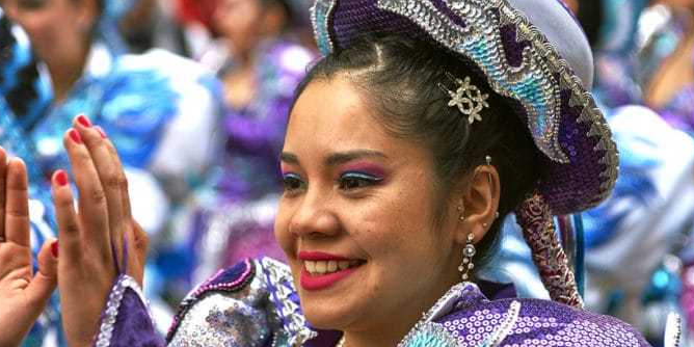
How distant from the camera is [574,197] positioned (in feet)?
15.6

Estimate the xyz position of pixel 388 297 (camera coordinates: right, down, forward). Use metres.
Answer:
(0.06, 0.18, 4.39)

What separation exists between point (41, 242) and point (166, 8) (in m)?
12.5

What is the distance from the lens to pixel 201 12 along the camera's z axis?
65.4 ft

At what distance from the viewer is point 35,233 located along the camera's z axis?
6.60 meters

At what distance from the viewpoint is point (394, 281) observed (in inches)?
173

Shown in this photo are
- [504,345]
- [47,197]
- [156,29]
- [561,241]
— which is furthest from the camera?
[156,29]

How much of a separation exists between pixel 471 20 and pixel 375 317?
461mm

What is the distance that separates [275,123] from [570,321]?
9.64 metres

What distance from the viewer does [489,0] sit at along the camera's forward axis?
14.1ft

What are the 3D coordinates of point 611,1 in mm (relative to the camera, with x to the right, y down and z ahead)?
(695, -452, 7884)

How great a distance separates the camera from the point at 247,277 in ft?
16.5

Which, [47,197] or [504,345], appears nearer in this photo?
[504,345]

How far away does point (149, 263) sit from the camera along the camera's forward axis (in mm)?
12772

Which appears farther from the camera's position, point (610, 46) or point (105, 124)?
point (105, 124)

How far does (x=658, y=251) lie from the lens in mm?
7555

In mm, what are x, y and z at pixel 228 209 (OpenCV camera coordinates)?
(-554, 167, 13940)

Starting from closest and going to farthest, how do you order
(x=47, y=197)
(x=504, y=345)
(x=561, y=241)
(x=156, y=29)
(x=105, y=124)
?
(x=504, y=345), (x=561, y=241), (x=47, y=197), (x=105, y=124), (x=156, y=29)

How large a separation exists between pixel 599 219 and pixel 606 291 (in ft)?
0.98

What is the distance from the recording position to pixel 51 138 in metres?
10.4

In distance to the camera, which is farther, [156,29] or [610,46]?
[156,29]

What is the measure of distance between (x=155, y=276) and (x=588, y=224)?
583cm

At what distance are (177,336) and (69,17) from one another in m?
6.41
